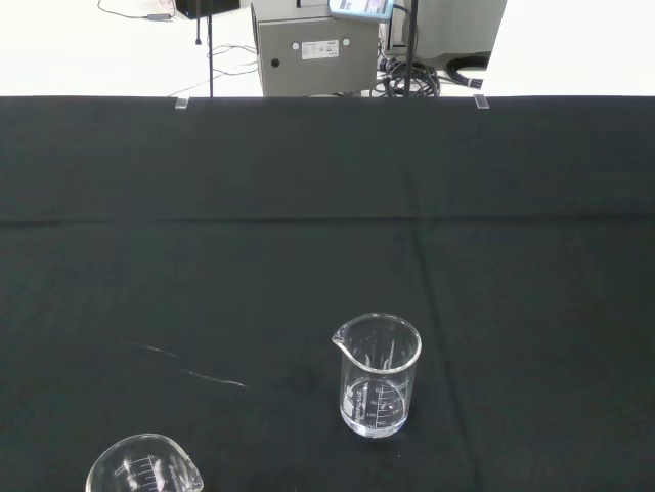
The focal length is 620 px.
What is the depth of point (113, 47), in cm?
271.2
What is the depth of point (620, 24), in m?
1.231
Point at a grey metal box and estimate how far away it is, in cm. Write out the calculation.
Location: (312, 46)
Edge pixels: (257, 48), (377, 48)
Size in the image = 377 - 257 = 120 px
Physical size: about 41.3 cm
Distance from the camera = focal length * physical size / size in the image = 620 * 41.3 / 120 = 213.4 cm
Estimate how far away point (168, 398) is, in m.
0.588
